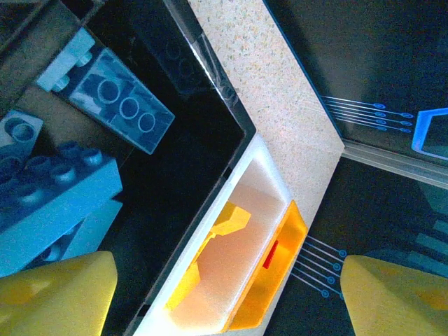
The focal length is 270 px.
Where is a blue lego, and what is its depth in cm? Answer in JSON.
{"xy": [103, 87], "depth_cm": 14.1}
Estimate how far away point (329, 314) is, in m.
0.67
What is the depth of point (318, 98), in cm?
44.4
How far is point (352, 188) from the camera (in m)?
0.70
